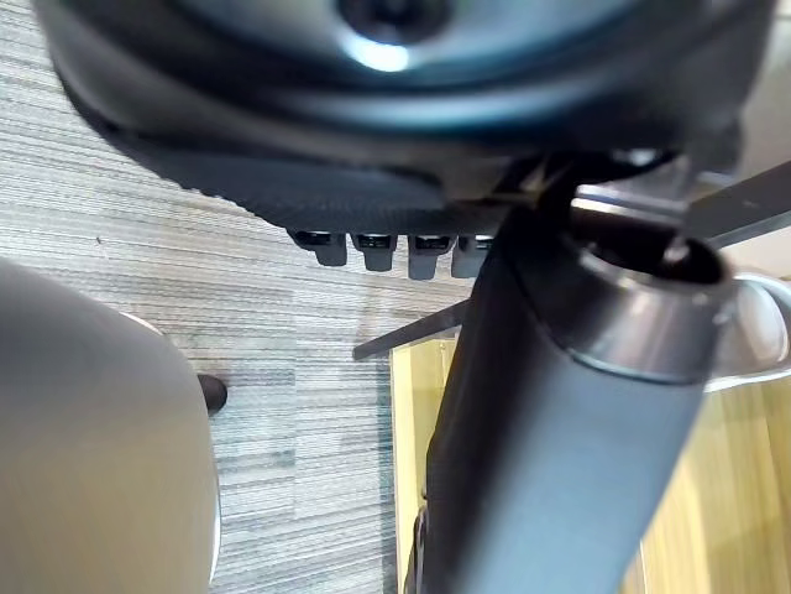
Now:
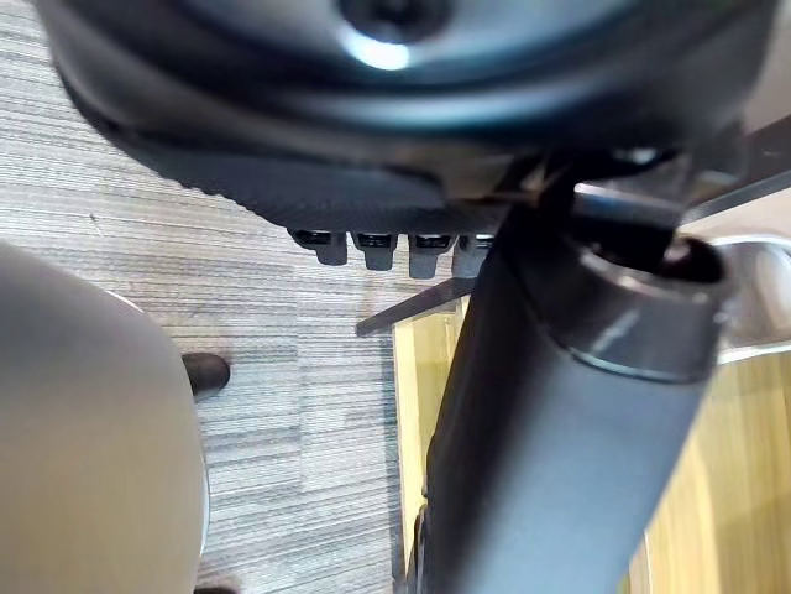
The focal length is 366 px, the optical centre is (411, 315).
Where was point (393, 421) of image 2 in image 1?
[388, 446]
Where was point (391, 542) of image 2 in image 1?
[383, 572]
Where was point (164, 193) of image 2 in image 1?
[171, 218]
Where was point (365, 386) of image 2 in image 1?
[361, 410]
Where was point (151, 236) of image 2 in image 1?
[155, 260]
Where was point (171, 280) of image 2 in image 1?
[172, 302]
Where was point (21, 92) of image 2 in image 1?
[37, 118]
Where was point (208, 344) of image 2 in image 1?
[206, 366]
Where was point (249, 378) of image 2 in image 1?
[245, 400]
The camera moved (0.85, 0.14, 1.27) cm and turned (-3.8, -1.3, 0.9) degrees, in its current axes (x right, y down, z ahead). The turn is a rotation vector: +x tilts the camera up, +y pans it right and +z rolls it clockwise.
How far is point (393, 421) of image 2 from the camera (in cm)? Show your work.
Match in image 1: (388, 446)
Lens distortion: small
Without the rotation = (388, 446) rotated by (3.8, 1.3, -0.9) degrees = (399, 419)
Disparity in x = 399 - 393 = 6 px, too small to triangulate
Depth: about 62.2 cm
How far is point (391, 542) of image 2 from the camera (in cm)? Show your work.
Match in image 1: (383, 572)
Lens distortion: small
Without the rotation = (383, 572) rotated by (3.8, 1.3, -0.9) degrees = (396, 537)
Disparity in x = 396 - 391 = 5 px, too small to triangulate
Depth: about 60.0 cm
